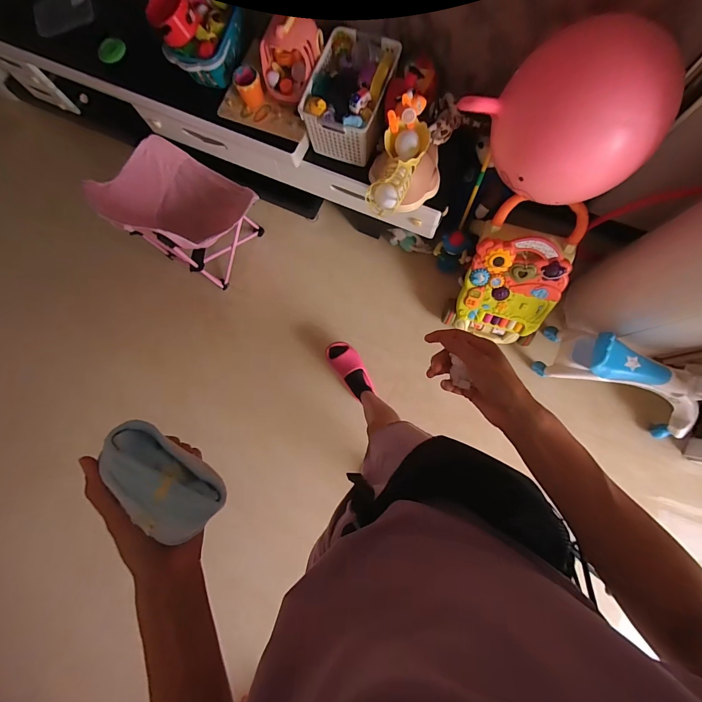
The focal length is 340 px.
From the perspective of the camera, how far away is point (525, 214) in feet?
4.706

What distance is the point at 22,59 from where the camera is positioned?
1.348m

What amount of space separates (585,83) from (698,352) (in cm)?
104.8

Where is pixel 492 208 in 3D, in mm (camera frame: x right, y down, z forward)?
(517, -522, 1248)

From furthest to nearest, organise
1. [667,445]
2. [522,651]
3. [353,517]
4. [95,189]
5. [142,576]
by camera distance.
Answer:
[667,445], [95,189], [353,517], [142,576], [522,651]

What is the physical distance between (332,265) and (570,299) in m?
1.031

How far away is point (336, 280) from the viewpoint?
161.6 cm

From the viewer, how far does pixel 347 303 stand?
163.5cm

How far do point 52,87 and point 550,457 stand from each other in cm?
210.9

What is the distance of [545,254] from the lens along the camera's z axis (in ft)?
3.581

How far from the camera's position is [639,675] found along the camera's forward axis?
0.169 m

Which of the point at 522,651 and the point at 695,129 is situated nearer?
the point at 522,651

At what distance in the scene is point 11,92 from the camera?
152.2cm

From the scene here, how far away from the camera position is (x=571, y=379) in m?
1.289

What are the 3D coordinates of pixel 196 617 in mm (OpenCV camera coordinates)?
(-140, 242, 310)

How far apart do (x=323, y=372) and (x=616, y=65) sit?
4.456 ft

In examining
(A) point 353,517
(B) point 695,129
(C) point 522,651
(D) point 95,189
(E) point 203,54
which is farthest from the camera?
(D) point 95,189

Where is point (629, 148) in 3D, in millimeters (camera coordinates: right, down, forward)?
(634, -461, 778)

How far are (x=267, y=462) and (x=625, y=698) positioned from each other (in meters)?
1.414

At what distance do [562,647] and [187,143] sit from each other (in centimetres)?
166.2

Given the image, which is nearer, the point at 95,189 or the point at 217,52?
the point at 217,52

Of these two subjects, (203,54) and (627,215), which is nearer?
(203,54)

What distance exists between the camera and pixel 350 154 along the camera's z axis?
110.7 cm
